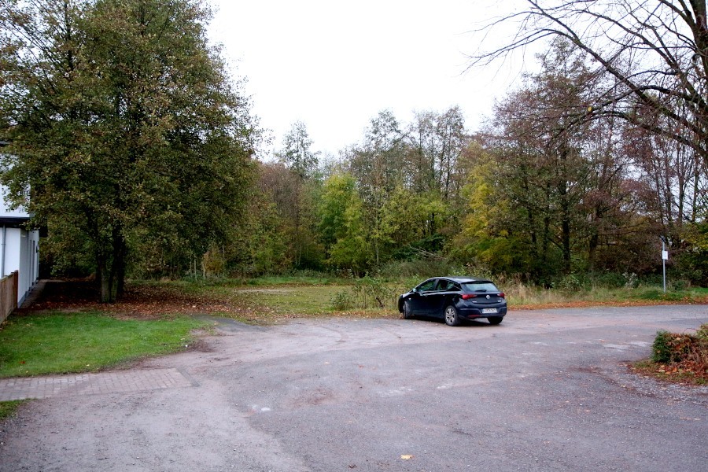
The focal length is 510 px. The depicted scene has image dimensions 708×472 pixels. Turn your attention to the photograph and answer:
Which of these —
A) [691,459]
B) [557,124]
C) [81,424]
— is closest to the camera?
[691,459]

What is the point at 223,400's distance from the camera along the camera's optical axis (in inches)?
283

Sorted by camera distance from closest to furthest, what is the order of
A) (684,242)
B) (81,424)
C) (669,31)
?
(81,424) < (669,31) < (684,242)

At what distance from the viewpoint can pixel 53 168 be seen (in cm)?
1546

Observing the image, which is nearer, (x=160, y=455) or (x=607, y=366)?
(x=160, y=455)

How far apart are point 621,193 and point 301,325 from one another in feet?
73.2

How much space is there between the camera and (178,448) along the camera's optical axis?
523 centimetres

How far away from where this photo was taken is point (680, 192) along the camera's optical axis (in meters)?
29.3

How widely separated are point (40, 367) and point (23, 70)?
11.3 m

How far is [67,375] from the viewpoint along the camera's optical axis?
8859 millimetres

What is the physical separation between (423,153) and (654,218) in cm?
2499

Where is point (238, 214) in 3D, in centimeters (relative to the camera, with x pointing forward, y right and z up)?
(2145, -488, 92)

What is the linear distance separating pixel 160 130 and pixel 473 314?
11461 mm

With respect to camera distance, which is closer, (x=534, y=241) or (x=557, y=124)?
(x=557, y=124)

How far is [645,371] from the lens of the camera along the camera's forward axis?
348 inches

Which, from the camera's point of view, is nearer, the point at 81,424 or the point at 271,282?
the point at 81,424

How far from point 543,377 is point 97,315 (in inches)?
551

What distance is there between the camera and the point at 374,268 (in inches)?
1671

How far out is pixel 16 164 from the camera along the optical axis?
634 inches

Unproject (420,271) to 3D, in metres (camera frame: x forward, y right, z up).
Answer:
(38.25, 5.02, -2.70)

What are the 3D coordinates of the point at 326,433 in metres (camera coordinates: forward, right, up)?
(5.71, -0.31, -2.22)

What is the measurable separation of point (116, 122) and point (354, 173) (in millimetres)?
35965

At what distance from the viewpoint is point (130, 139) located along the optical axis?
17203 mm
